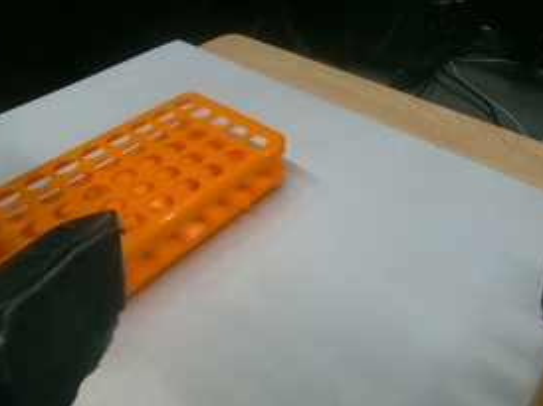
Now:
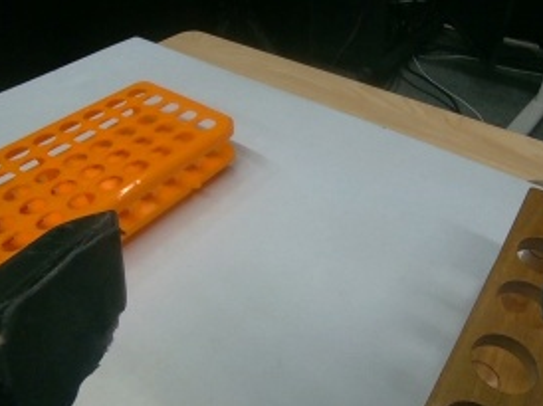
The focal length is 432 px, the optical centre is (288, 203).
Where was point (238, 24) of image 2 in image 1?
[272, 23]
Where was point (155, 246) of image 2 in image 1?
[203, 269]
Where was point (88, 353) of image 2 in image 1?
on the gripper
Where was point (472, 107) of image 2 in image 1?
[510, 114]
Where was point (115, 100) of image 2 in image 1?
[162, 111]
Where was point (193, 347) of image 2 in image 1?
[245, 384]
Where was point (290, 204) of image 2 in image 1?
[342, 229]
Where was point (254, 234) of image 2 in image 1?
[306, 261]
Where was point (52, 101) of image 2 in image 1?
[95, 107]
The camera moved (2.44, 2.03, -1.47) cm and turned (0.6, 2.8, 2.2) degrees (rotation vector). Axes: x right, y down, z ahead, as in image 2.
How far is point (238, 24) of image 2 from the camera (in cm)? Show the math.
Match in image 1: (272, 23)
Lens distortion: small
With the camera's turn undone = (272, 23) rotated by (-0.6, -2.8, -2.2) degrees = (244, 29)
Parallax in x = 244 - 238 = 6 px, too small to triangulate
Estimated depth ≈ 156.8 cm
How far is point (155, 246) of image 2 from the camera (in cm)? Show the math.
Match in image 1: (203, 269)
Lens distortion: small
With the camera's turn undone = (203, 269) rotated by (-0.6, -2.8, -2.2) degrees = (183, 278)
Parallax in y = 278 - 246 = 32 px
Pixels from centre = 278 - 203 = 75 px
Depth = (focal length × move down - pixels from centre × move ahead) / parallax = (432 × 2.03 - 75 × (-1.47)) / 32 = (876.96 - (-110.25)) / 32 = 987.21 / 32 = 30.9 cm
